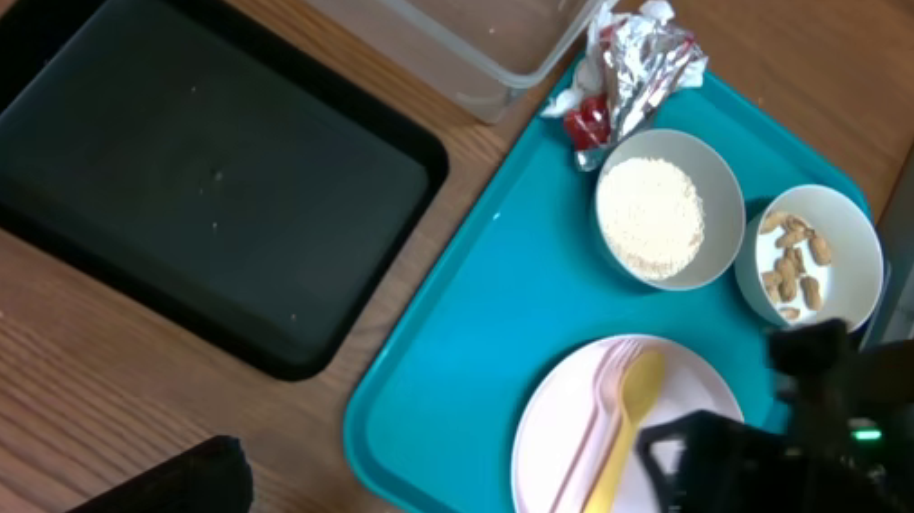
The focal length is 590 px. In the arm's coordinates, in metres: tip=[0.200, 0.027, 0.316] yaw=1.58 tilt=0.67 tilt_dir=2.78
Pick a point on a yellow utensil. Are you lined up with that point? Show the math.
Yellow utensil: at (642, 383)
Going straight down, the gripper lands at: (395, 383)
Offset right in the picture ≈ 0.180 m
Offset up in the picture ≈ -0.001 m
Picture right, in the arm's axes = (cos(yaw), sin(yaw)) = (cos(1.58), sin(1.58)) = (-0.009, 1.000)
Picture up, in the arm's axes = (-sin(yaw), cos(yaw)) = (-1.000, -0.009)
Move = offset right × picture right + offset up × picture up = 0.180 × (-0.009, 1.000) + (-0.001) × (-1.000, -0.009) = (-0.001, 0.180) m
Target = tip + move = (0.200, 0.027) + (-0.001, 0.180) = (0.199, 0.207) m
Length of the move = √((-0.001)² + 0.180²) = 0.180 m
Lined up (within 0.02 m)? 0.180 ≥ 0.02, so no
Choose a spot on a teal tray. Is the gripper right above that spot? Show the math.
Teal tray: at (524, 295)
Going straight down, the gripper lands at: (395, 383)
Offset right in the picture ≈ 0.092 m
Offset up in the picture ≈ 0.064 m
Picture right, in the arm's axes = (cos(yaw), sin(yaw)) = (cos(1.58), sin(1.58)) = (-0.009, 1.000)
Picture up, in the arm's axes = (-sin(yaw), cos(yaw)) = (-1.000, -0.009)
Move = offset right × picture right + offset up × picture up = 0.092 × (-0.009, 1.000) + 0.064 × (-1.000, -0.009) = (-0.065, 0.091) m
Target = tip + move = (0.200, 0.027) + (-0.065, 0.091) = (0.135, 0.118) m
Length of the move = √((-0.065)² + 0.091²) = 0.112 m
Lined up (within 0.02 m)? 0.112 ≥ 0.02, so no
